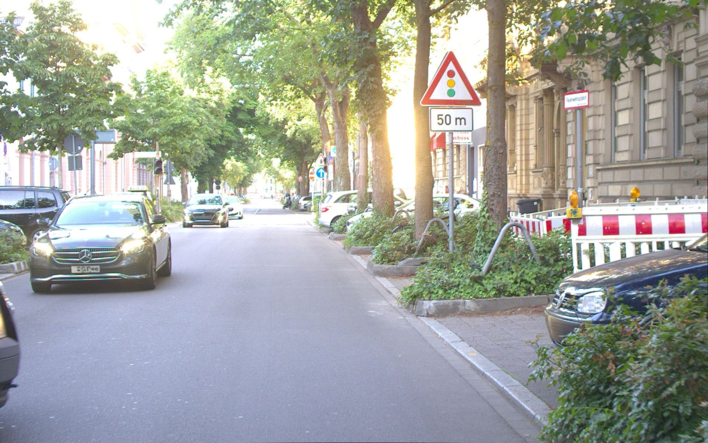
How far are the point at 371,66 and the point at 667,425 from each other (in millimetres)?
25416

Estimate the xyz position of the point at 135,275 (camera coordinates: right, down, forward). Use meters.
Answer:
(-3.23, 0.86, 18.83)

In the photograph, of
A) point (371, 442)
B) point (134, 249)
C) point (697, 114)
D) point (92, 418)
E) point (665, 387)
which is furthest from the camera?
point (697, 114)

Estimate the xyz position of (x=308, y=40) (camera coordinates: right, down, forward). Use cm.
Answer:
(-144, -580, 4170)

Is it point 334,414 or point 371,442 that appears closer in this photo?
point 371,442

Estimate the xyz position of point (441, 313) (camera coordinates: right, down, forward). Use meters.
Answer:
(1.07, 1.14, 15.05)

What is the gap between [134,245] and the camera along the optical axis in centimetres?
1892

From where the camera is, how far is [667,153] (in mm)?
27096

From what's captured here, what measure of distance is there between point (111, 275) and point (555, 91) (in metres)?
21.5

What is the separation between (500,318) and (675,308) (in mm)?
7515

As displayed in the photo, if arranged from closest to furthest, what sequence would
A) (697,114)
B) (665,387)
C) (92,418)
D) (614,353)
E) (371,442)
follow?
1. (665,387)
2. (614,353)
3. (371,442)
4. (92,418)
5. (697,114)

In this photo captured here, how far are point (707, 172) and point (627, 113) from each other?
259 inches

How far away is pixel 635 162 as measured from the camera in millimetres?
29675

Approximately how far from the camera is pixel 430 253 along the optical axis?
2311 cm

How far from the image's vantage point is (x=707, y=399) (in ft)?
20.5

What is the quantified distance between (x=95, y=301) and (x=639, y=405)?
40.2ft

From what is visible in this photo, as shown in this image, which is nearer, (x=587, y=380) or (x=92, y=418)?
(x=587, y=380)

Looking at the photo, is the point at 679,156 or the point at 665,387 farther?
the point at 679,156

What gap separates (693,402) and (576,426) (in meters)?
1.10

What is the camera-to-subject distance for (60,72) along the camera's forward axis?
35.0 metres

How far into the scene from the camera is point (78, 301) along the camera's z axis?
1776 centimetres

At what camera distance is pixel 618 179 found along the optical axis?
102 ft

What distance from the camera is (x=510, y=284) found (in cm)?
1529
